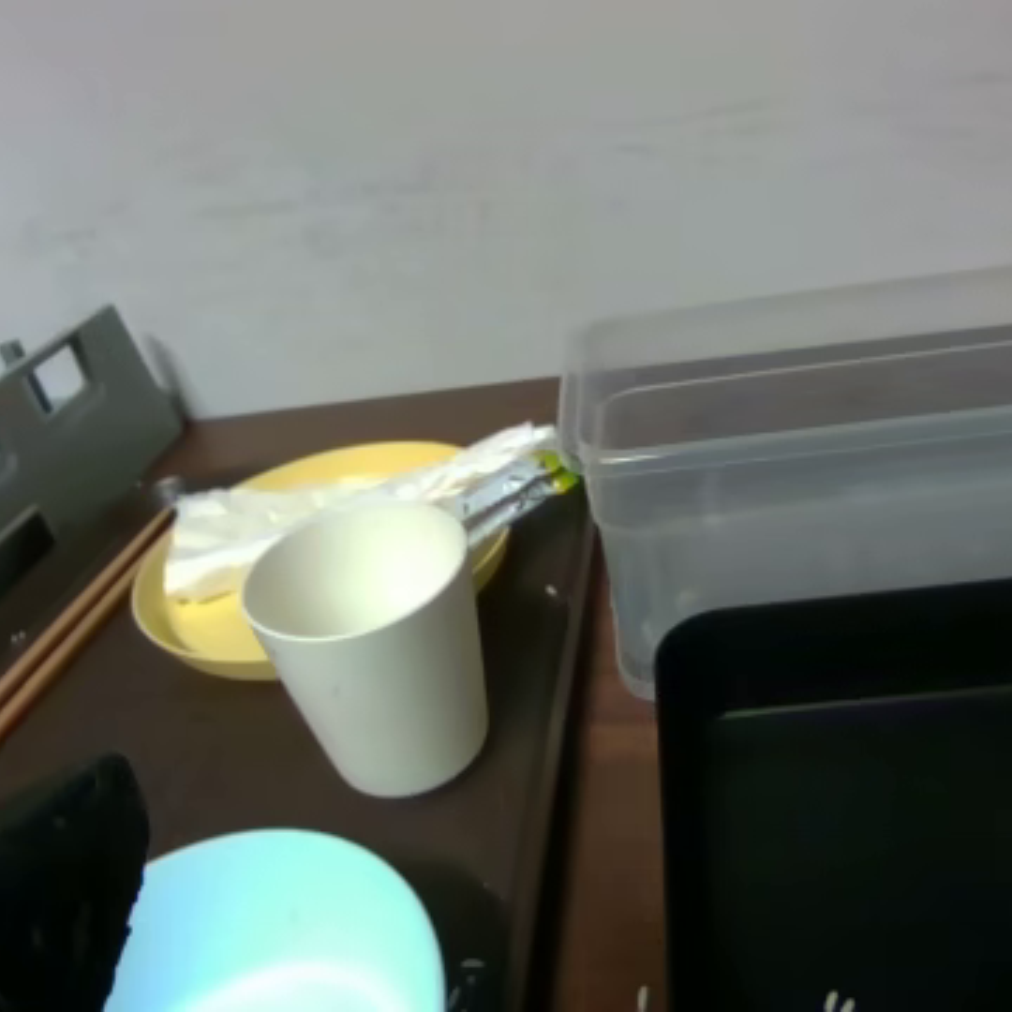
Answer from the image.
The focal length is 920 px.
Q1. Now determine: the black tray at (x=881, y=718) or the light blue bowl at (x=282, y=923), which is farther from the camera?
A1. The black tray sits farther back.

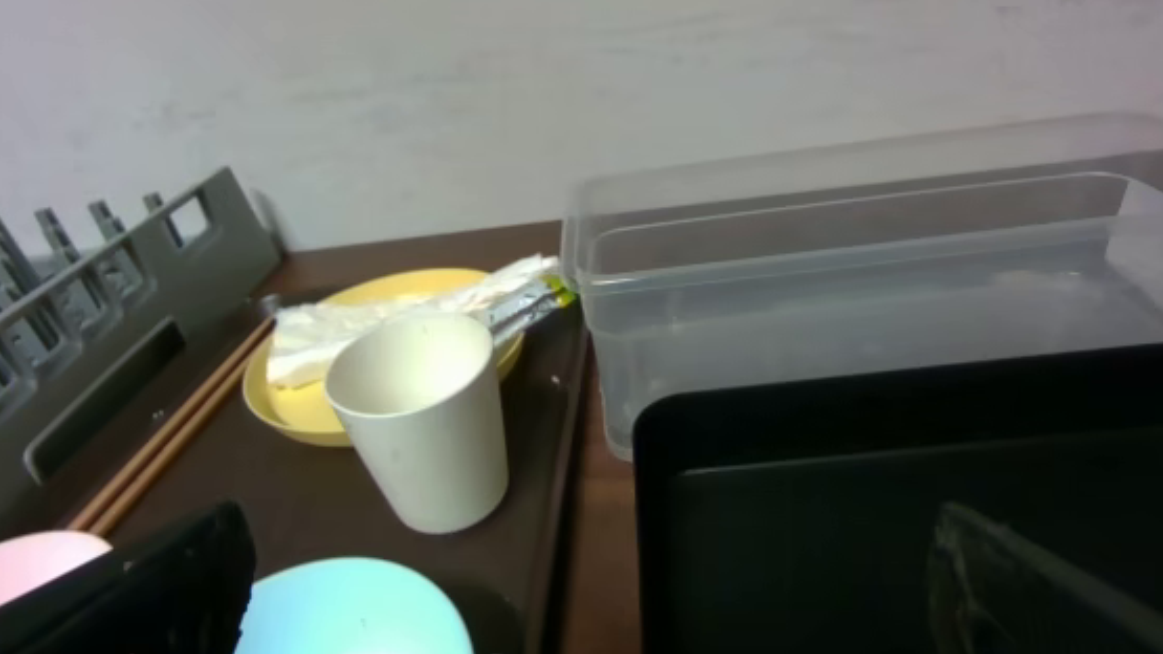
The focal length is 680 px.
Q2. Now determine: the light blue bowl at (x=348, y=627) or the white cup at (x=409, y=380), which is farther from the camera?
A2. The white cup sits farther back.

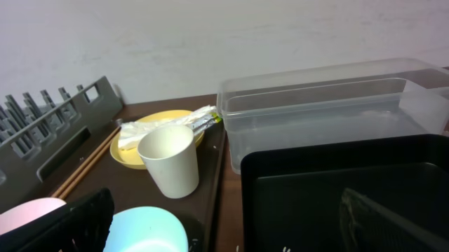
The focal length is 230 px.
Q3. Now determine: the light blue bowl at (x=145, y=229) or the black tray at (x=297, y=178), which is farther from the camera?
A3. The black tray sits farther back.

